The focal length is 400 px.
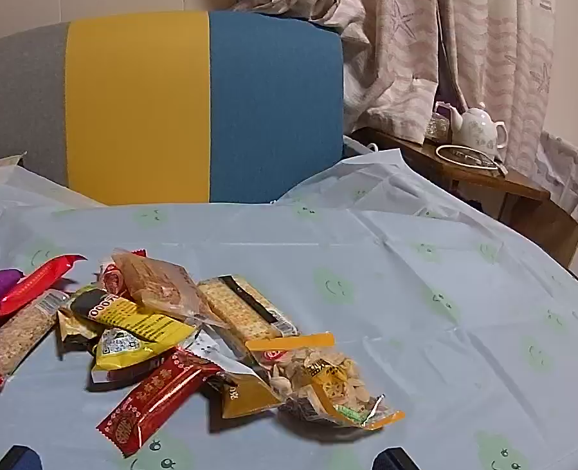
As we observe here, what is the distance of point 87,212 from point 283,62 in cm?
75.8

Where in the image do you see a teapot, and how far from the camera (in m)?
(483,127), 1.113 m

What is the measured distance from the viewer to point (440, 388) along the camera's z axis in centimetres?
28.3

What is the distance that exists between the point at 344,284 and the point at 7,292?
1.026ft

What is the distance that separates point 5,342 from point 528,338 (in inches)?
19.44

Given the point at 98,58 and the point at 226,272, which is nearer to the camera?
the point at 226,272

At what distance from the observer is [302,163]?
42.71 inches

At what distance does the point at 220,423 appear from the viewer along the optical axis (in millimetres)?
218

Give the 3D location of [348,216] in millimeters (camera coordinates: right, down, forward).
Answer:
(86, -29, 569)

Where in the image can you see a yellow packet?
(135, 326)

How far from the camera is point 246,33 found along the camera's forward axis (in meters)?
0.989

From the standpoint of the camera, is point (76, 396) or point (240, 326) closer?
point (76, 396)

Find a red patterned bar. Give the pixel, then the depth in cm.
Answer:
(154, 400), 20.9 cm

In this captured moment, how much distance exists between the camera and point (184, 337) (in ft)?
0.823

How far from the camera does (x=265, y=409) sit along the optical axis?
0.737ft

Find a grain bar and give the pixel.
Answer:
(17,343)

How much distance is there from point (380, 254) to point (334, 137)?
0.697 meters

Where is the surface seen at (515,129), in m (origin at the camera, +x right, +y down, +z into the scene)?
(0.946, -0.484, 1.408)

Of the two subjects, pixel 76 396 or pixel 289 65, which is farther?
pixel 289 65

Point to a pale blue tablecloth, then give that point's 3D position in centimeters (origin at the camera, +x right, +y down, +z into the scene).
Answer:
(435,333), at (14.2, 8.4, 35.0)

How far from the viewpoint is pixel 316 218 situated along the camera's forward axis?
0.541 metres

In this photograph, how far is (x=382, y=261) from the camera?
46.0 centimetres
